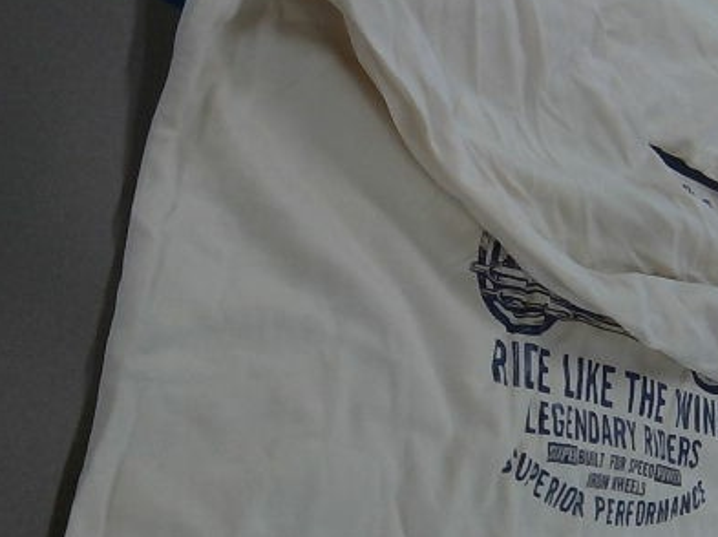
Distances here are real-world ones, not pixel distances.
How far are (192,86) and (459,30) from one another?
11.5 centimetres

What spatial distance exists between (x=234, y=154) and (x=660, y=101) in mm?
214

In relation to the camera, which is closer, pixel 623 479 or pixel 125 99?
pixel 125 99

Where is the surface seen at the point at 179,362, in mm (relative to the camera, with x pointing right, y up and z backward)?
(-49, -26, -235)

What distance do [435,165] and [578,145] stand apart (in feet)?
0.275

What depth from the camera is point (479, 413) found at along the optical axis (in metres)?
0.294

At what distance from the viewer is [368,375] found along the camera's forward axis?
270 millimetres

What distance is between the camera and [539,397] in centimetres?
31.5

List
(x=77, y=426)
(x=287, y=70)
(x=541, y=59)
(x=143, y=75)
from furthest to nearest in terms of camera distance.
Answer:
(x=541, y=59) → (x=287, y=70) → (x=143, y=75) → (x=77, y=426)

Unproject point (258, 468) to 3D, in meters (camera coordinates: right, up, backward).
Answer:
(-0.029, -0.058, -0.246)

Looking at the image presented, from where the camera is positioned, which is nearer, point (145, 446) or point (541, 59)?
point (145, 446)

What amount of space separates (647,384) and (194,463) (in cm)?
20.6

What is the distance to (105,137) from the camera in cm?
23.3

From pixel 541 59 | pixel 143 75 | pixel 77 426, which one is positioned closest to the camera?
pixel 77 426

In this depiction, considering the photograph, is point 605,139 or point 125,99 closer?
point 125,99

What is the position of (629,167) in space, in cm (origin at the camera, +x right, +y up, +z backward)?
(11.5, 4.3, -35.8)

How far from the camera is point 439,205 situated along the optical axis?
0.295m

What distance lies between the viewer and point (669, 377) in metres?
0.365

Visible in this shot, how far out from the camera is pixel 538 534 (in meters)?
0.306

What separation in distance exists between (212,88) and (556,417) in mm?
173

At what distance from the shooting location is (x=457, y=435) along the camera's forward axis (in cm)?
28.8

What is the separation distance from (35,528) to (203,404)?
2.07 inches

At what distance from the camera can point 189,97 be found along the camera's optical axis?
242 millimetres
